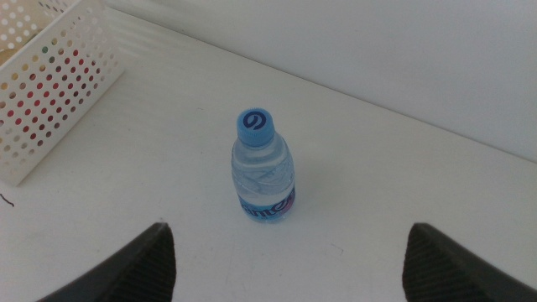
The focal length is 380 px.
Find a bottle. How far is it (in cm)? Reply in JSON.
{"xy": [262, 168], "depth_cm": 34.3}
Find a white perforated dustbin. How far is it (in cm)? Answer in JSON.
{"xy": [50, 84], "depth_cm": 46.6}
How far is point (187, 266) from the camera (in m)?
0.418
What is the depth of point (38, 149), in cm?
48.8
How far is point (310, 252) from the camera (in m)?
0.421
